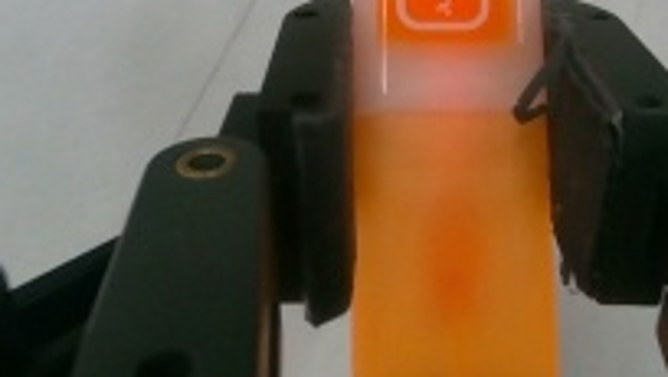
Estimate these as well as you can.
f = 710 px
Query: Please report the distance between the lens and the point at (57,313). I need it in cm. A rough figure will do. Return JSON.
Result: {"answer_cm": 7}
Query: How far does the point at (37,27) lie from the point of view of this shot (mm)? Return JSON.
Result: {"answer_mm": 184}
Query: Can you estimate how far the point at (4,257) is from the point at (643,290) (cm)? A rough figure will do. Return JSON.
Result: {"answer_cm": 14}
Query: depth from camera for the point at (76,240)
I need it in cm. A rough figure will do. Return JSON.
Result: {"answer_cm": 17}
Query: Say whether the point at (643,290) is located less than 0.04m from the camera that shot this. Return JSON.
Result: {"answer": false}
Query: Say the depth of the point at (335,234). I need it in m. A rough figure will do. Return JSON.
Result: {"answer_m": 0.08}
